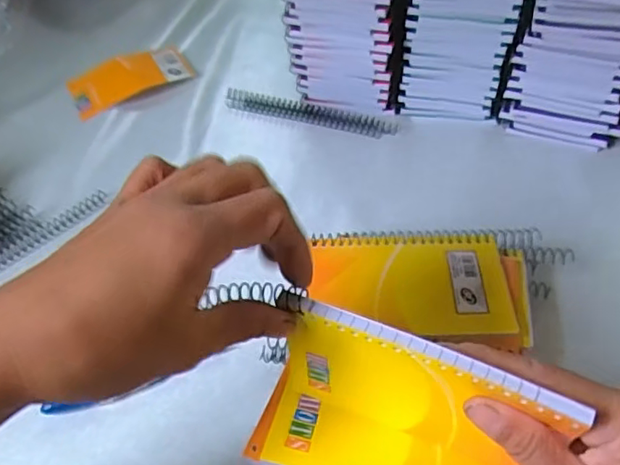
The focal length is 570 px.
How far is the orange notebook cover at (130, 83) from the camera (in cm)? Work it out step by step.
Opposite edges: (72, 99), (184, 55)
Physical span ≈ 13.4 cm
Apparent span = √((184 - 72)² + (99 - 55)²) = 120 px
Distance from the camera = focal length · physical span / apparent span = 570 · 13.4 / 120 = 63.6 cm
